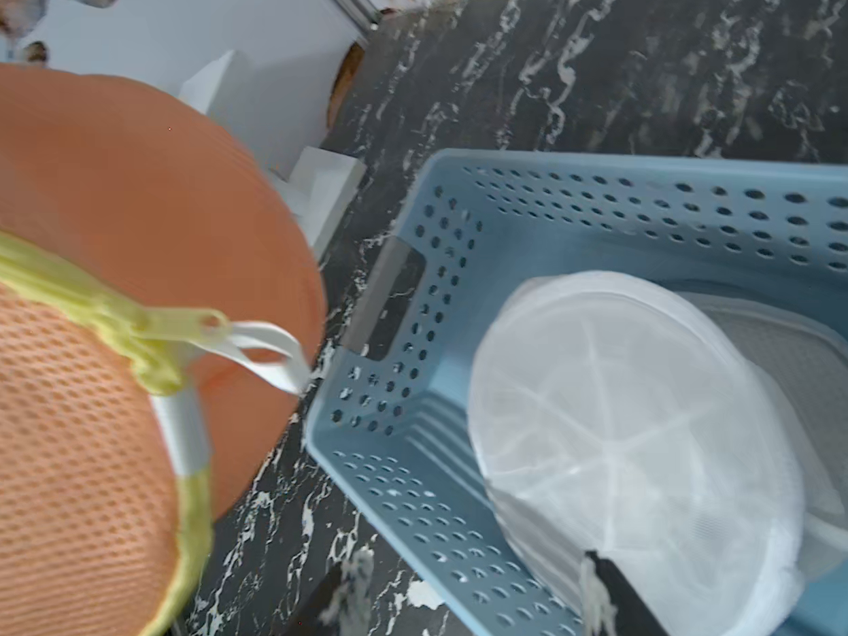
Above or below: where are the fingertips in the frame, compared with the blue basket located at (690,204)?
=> below
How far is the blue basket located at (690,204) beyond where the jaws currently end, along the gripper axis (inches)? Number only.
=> 7
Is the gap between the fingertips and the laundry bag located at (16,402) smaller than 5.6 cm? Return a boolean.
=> false
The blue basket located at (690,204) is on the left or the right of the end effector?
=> right
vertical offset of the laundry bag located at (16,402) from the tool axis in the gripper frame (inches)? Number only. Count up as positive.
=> 1
